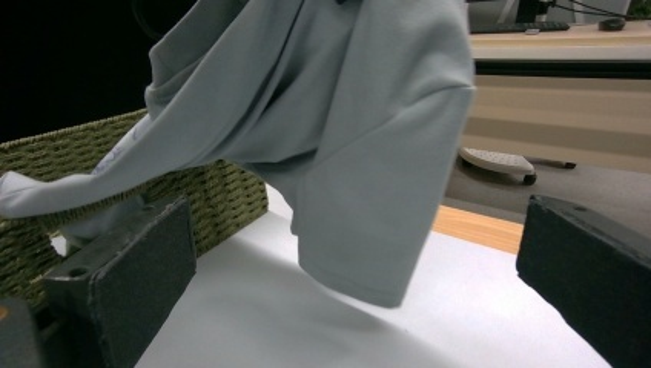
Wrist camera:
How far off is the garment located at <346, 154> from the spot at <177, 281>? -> About 14.3 centimetres apart.
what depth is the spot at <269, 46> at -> It's roughly 20.6 centimetres from the lens.
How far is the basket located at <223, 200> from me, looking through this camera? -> About 38.8 centimetres from the camera.
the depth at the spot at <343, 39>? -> Looks like 20.1 centimetres.
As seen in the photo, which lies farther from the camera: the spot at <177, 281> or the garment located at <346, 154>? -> The garment located at <346, 154> is more distant.
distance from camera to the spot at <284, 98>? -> The depth is 22.6 centimetres.
